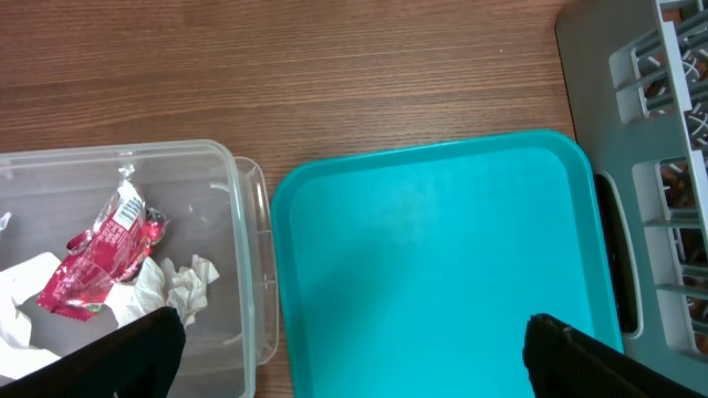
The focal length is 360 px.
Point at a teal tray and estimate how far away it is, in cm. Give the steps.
Position in the image: (438, 237)
Edges: (281, 298), (604, 253)
Span in the image = √((604 - 281)² + (298 - 253)²) = 326 px
Physical span ≈ 30.3 cm
Distance = focal length × physical span / span in the image = 360 × 30.3 / 326 = 33.5 cm
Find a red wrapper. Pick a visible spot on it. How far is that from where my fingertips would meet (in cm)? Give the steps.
Where the fingertips would meet: at (351, 327), depth ≈ 9.5 cm
Red wrapper: at (108, 250), depth ≈ 29.8 cm
Forward = object depth - fingertip depth = 29.8 - 9.5 = 20.3 cm
Right of the fingertips ≈ -20.5 cm
Down from the fingertips ≈ 0.9 cm
Straight-line distance = √(forward² + right² + down²) = √(20.3² + (-20.5)² + 0.9²) = 28.9 cm
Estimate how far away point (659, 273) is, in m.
0.290
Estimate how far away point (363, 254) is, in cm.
33.9
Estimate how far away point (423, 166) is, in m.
0.346
